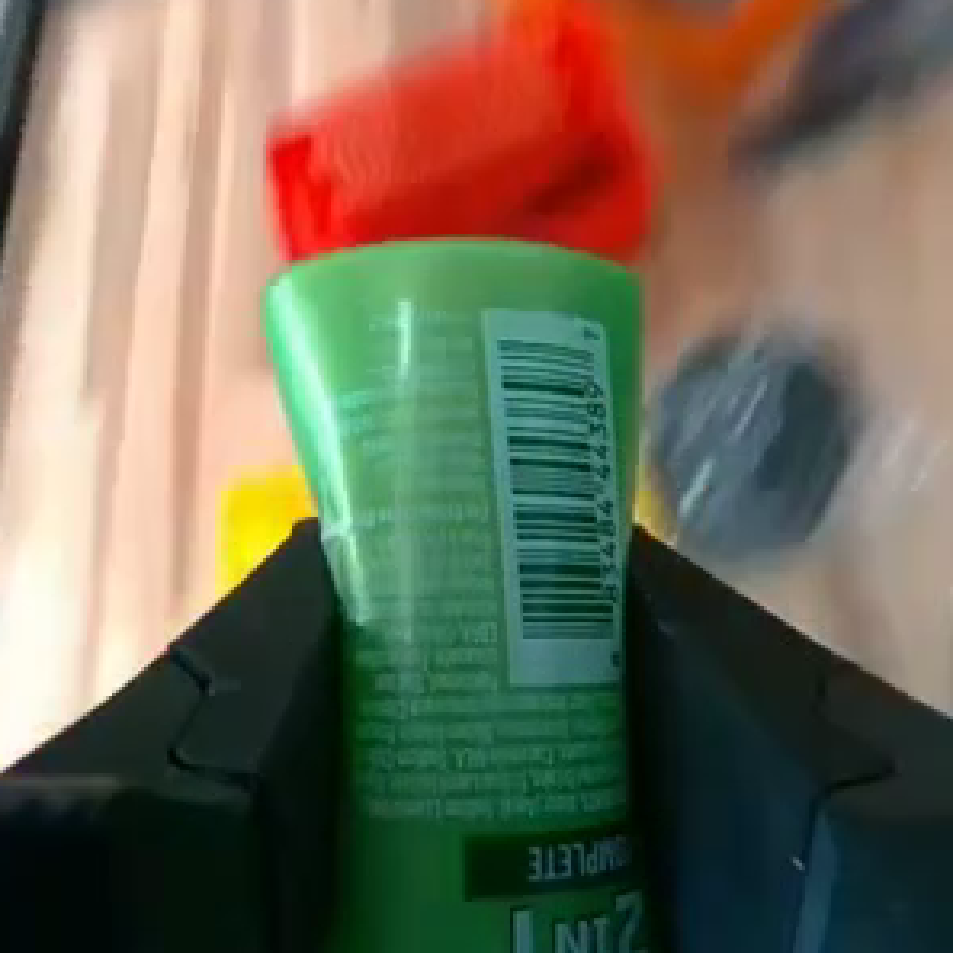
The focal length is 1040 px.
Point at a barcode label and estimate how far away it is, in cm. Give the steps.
Pixel: (543, 348)
Endpoints: (544, 311), (572, 686)
Span in pixels = sqrt((572 - 544)**2 + (686 - 311)**2) = 376 px
Real span ~ 3.2 cm
Depth = focal length * real span / span in pixels = 1040 * 3.2 / 376 = 8.9 cm
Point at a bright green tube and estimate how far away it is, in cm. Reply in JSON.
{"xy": [450, 341], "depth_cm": 8.9}
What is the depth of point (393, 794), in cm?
7.9
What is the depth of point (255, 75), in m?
0.638
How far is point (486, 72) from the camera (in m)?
0.480
